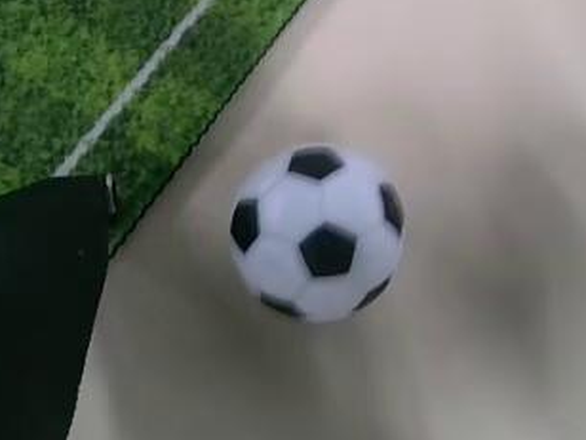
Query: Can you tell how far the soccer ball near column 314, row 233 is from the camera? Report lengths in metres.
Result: 0.092
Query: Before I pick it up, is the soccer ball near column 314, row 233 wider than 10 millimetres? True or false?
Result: true
